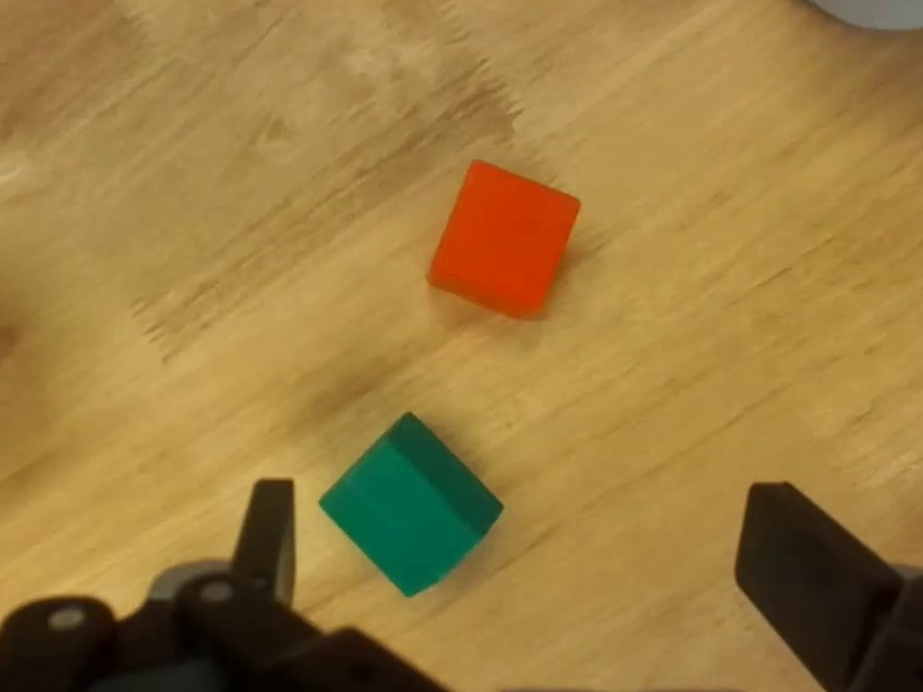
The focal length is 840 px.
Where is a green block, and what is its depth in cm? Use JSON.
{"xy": [403, 512], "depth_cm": 22.3}
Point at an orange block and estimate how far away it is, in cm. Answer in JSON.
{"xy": [503, 239], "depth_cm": 23.0}
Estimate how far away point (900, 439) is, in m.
0.26
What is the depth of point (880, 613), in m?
0.12
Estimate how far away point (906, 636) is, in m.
0.10
